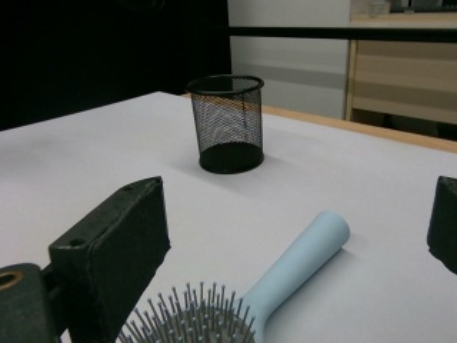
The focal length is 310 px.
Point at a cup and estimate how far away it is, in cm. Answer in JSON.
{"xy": [226, 95], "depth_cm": 32.3}
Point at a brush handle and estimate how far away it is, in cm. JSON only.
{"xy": [323, 239], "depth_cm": 23.1}
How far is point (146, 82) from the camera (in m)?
1.263
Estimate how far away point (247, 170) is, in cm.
37.6
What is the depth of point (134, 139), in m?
0.480
